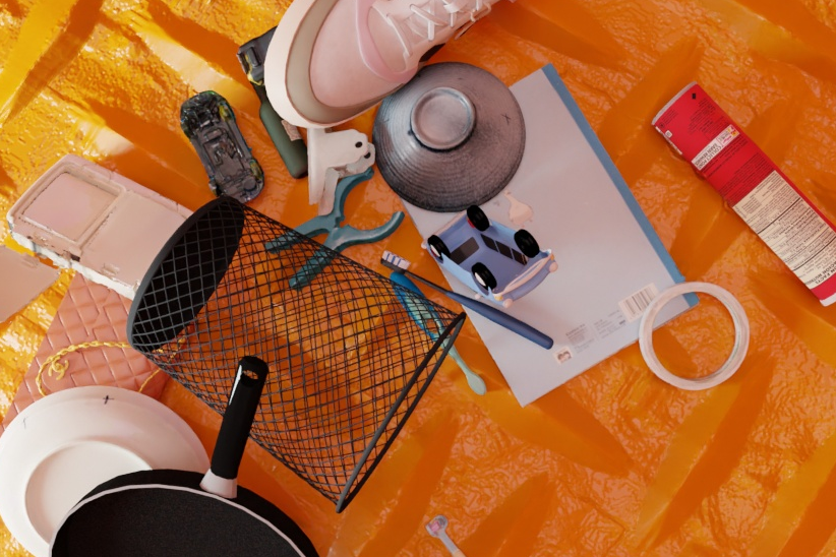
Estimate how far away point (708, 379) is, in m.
0.793
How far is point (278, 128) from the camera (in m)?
0.822
